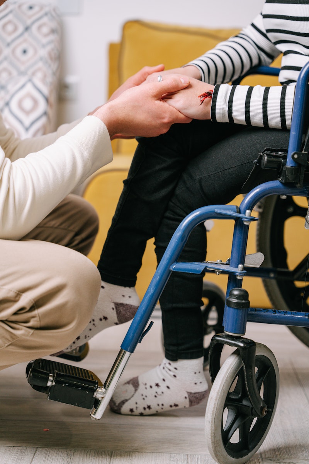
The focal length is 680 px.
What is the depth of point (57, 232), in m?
1.73
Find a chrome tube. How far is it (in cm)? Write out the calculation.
Pixel: (111, 383)
Opposite edges: (95, 419), (125, 351)
Size in pixels = √((125 - 95)² + (419 - 351)²) = 74 px
True size ≈ 15.0 cm
Distance from the camera = focal length · true size / size in pixels = 680 · 15.0 / 74 = 137.8 cm
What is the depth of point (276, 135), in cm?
142.5
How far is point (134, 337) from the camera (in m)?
1.38
